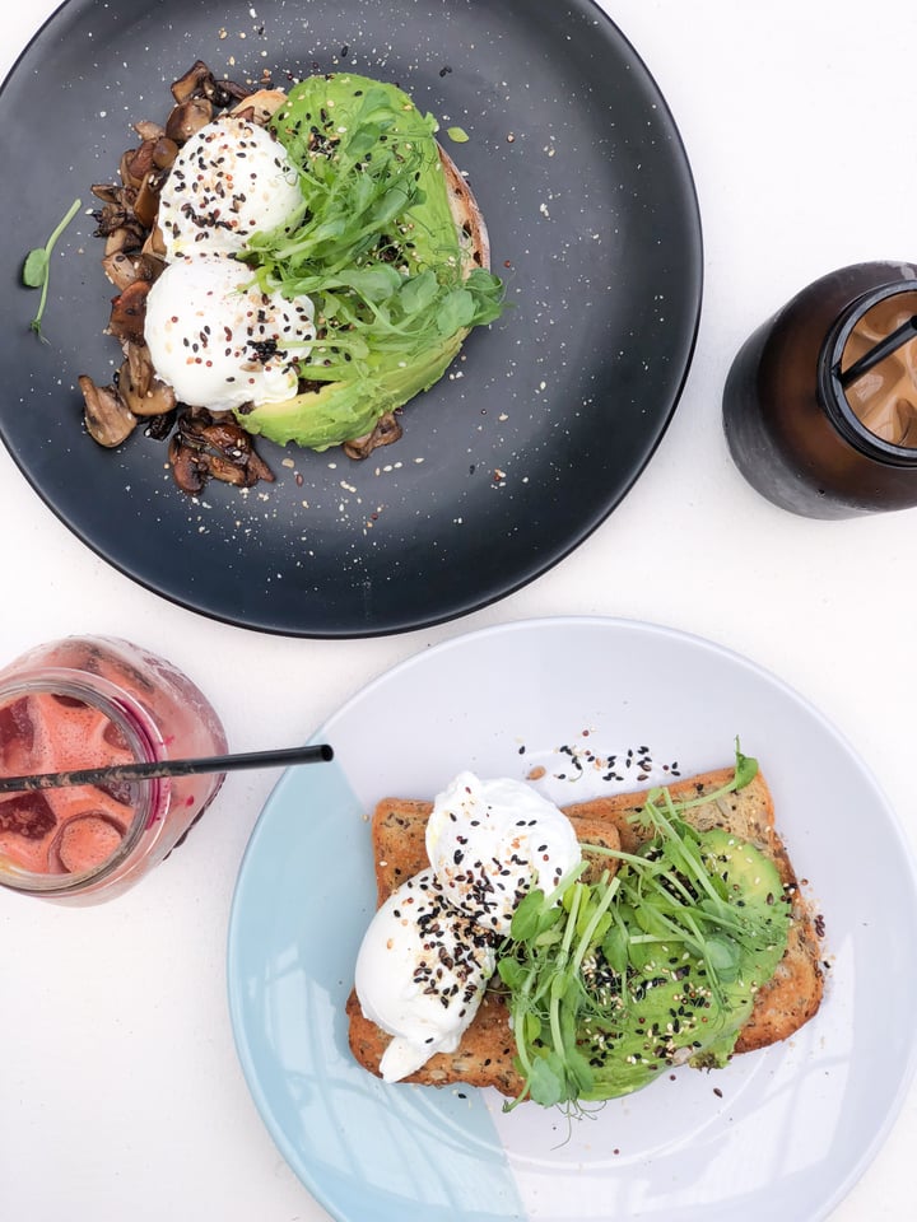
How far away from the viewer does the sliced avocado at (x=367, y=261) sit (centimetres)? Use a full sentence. From the lens, the sliced avocado at (x=367, y=261) is about 59.6 centimetres away.
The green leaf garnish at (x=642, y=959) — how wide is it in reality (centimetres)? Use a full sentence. The estimated width of the green leaf garnish at (x=642, y=959) is 8.7 centimetres.
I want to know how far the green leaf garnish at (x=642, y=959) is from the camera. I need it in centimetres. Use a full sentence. In camera coordinates, the green leaf garnish at (x=642, y=959) has a depth of 60.6 centimetres.
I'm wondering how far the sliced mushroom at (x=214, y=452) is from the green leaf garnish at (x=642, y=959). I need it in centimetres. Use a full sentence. The estimated distance from the sliced mushroom at (x=214, y=452) to the green leaf garnish at (x=642, y=959) is 25.4 centimetres.
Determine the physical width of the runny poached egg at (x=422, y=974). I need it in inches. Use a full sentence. Measured across, the runny poached egg at (x=422, y=974) comes to 1.9 inches.
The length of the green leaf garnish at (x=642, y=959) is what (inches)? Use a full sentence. The estimated length of the green leaf garnish at (x=642, y=959) is 6.2 inches.
